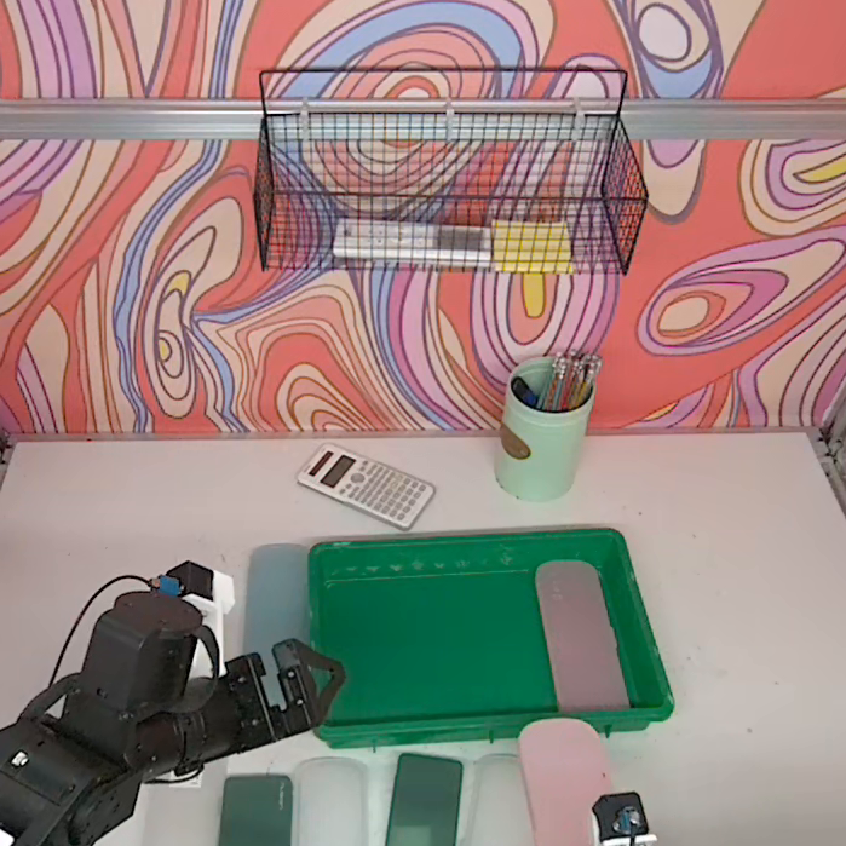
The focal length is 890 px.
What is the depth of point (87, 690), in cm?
54.3
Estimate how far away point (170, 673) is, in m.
0.558
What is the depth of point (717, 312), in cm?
113.3
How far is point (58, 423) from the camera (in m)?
1.257
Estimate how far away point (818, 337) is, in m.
1.159
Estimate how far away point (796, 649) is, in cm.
102.4
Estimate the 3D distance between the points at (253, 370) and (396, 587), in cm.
35.9
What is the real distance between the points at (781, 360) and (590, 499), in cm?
31.7
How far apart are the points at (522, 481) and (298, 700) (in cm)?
62.0
